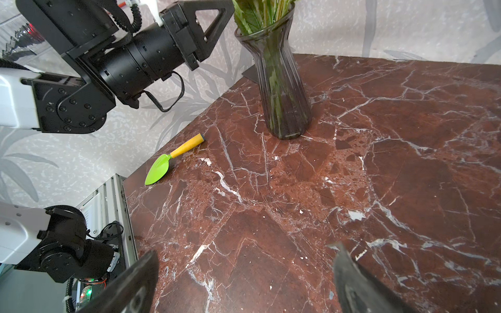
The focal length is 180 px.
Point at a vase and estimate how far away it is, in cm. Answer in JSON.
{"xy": [284, 101], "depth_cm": 34.6}
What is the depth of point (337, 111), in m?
0.392
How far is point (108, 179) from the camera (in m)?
0.608
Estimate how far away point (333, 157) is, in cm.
33.0
